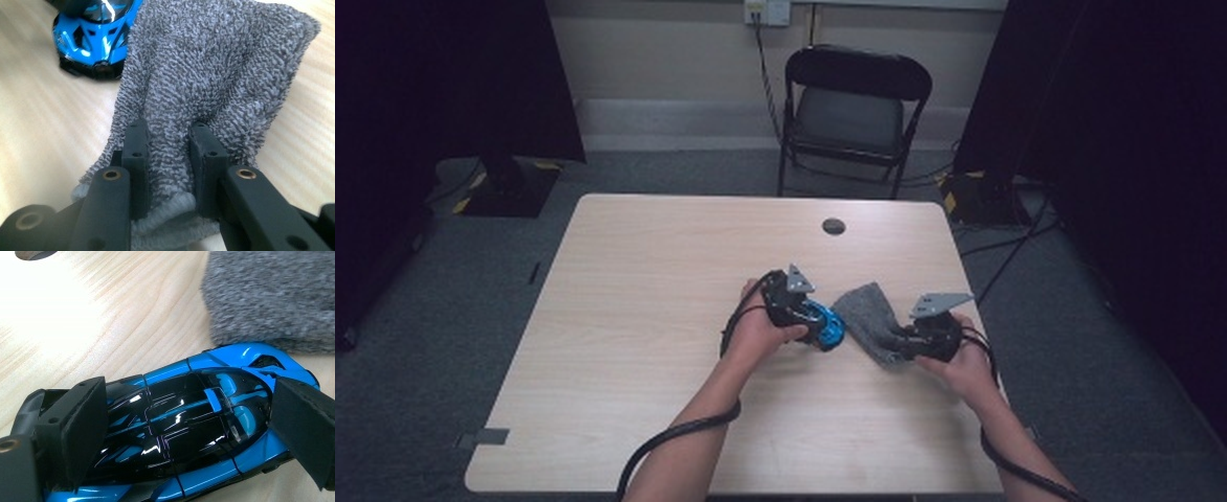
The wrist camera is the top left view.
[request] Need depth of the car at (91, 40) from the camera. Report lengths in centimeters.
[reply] approximately 14.6 cm
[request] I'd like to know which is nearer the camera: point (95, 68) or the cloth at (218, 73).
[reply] the cloth at (218, 73)
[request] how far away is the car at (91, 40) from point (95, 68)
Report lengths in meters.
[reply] approximately 0.020 m
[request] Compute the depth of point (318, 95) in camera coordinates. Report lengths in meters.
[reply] approximately 0.156 m
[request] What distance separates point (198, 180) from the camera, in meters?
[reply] approximately 0.078 m
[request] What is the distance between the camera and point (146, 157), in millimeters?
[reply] approximately 70 mm
